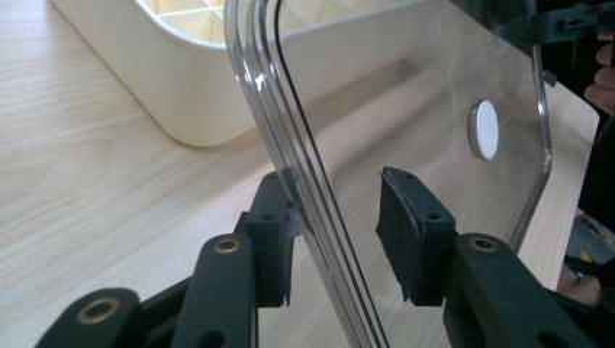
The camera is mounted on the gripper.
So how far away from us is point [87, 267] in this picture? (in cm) The camera is 13.8 cm from point [87, 267].
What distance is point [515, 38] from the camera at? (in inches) Depth: 10.7 in.
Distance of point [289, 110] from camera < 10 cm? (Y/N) Y
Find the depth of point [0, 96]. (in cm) Around 16.7 cm.
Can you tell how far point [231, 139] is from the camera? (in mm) It's about 196 mm away.
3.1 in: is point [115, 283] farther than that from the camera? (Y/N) Y
